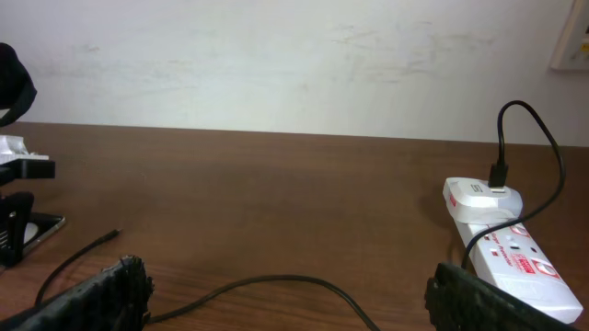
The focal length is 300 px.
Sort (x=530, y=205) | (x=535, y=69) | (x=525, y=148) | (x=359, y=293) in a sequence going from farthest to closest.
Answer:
(x=525, y=148) → (x=535, y=69) → (x=530, y=205) → (x=359, y=293)

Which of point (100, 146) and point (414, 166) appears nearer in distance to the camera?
point (414, 166)

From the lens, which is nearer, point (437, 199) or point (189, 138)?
point (437, 199)

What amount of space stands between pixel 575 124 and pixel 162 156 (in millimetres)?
748

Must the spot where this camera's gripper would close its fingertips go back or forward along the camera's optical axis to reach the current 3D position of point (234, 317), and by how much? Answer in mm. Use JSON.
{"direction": "forward", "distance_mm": 172}

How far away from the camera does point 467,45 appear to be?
0.497m

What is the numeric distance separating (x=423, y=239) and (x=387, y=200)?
0.080 meters

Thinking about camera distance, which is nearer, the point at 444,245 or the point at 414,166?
the point at 444,245

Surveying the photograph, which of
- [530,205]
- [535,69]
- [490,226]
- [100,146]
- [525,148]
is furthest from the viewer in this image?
[100,146]

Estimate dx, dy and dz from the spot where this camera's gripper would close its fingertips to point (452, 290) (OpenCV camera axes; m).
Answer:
(0.045, 0.000, -0.012)

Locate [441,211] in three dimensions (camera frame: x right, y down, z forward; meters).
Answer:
(0.197, 0.063, 0.392)

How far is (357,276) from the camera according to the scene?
12.00 inches

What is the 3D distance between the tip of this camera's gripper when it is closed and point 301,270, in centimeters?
23.1

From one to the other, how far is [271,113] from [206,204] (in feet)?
0.879

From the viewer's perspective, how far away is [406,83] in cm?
54.3

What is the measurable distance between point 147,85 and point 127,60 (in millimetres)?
62

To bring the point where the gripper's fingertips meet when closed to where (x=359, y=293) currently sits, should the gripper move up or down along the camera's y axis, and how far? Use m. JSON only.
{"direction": "down", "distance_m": 0.089}

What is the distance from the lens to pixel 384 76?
54.5cm

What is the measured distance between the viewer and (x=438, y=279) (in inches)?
3.61

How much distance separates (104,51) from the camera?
0.617 meters

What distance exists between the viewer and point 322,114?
600mm

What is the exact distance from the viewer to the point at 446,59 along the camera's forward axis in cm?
51.2

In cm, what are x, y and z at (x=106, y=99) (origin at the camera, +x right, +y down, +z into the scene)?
(-42.0, -14.7, 67.1)

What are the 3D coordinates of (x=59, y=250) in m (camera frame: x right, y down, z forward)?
(-0.272, 0.101, 0.346)

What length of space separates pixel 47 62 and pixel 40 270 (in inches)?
21.44

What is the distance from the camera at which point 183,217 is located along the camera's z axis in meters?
0.396

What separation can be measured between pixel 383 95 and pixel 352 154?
130mm
